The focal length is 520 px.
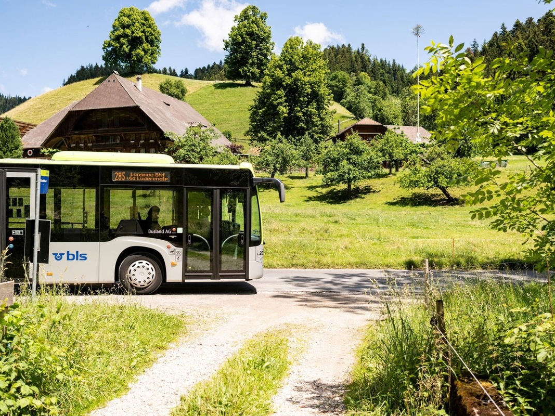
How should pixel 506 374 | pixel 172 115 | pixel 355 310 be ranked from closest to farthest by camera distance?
pixel 506 374
pixel 355 310
pixel 172 115

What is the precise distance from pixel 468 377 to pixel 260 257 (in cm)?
806

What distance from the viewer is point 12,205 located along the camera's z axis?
1158 centimetres

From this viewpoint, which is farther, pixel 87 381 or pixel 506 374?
pixel 87 381

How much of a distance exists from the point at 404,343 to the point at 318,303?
19.2 feet

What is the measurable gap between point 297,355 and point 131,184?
666 cm

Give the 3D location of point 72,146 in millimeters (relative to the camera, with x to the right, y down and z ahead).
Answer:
(-18638, -5593, 47542)

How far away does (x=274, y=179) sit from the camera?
1292 centimetres

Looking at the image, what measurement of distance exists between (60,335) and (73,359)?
423 mm

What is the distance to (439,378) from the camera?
5.01 metres

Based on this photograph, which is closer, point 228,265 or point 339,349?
point 339,349

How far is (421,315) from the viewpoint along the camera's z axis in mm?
7362

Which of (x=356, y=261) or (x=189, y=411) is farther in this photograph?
(x=356, y=261)

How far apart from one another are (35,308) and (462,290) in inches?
241

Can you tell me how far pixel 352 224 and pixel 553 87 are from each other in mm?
24529

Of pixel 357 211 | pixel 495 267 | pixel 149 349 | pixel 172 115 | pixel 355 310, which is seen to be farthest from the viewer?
pixel 172 115

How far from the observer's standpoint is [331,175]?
48278 millimetres

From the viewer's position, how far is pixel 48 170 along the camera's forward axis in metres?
11.7

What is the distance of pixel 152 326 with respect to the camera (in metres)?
8.35

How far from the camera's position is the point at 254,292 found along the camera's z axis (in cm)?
1298

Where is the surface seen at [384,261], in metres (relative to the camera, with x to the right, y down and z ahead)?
(3.68, 1.86, 18.06)

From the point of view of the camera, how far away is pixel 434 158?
45.3 meters

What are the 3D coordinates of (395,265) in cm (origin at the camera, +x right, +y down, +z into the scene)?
(398, 196, 1772)
